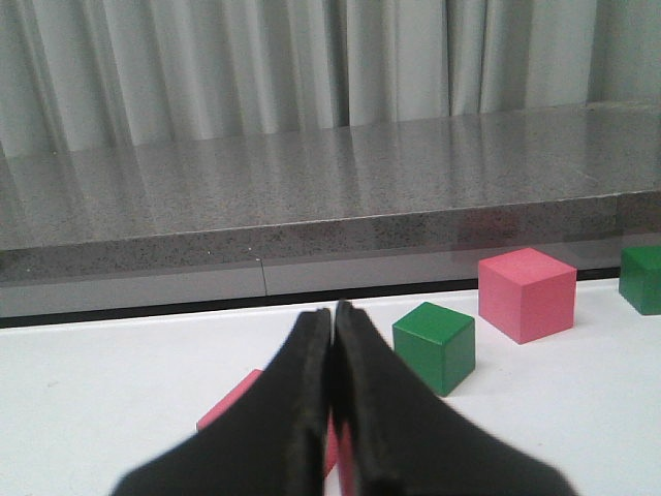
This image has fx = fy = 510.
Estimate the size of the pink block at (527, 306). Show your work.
Actual span: about 9.0 cm
Edges: (527, 248), (527, 341)
Span in pixels = 341 - 248 = 93 px
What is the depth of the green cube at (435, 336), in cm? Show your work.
Actual span: about 6.8 cm
Edges: (411, 311), (470, 372)
Span in pixels = sqrt((470 - 411)^2 + (372 - 311)^2) = 85 px
Distance from the camera = focal length * actual span / span in pixels = 510 * 6.8 / 85 = 40.8 cm
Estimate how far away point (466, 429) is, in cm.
7.0
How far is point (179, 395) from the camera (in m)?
0.44
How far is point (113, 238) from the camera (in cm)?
54.5
